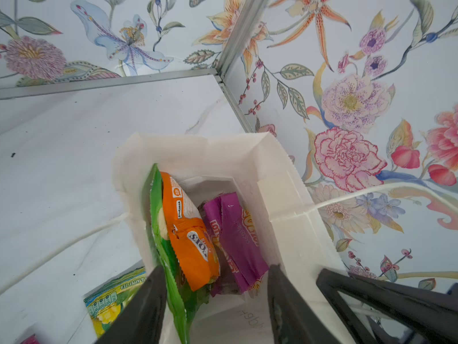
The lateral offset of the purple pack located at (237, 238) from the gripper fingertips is three centimetres right.
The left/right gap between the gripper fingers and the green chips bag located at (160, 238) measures six centimetres left.
